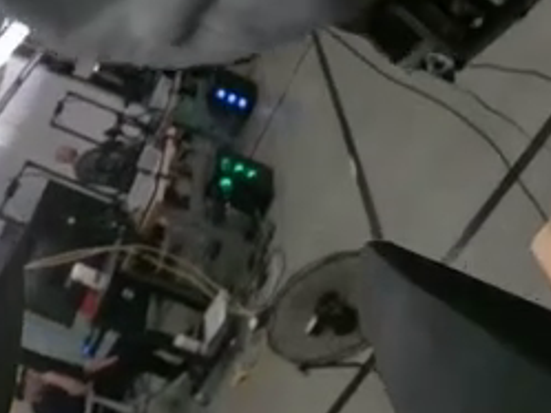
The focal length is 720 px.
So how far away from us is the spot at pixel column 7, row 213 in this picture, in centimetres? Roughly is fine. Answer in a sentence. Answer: The camera is separated from the spot at pixel column 7, row 213 by 528 cm.
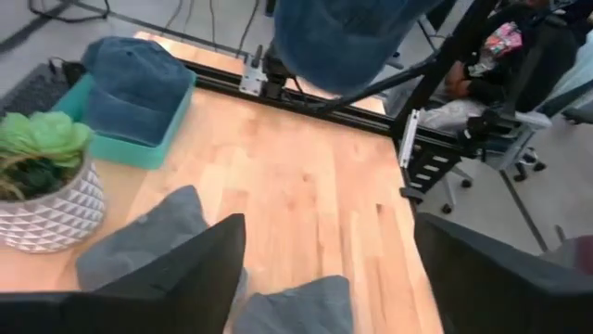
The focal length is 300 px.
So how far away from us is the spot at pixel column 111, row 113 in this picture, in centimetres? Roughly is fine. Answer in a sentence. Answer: The camera is separated from the spot at pixel column 111, row 113 by 54 cm.
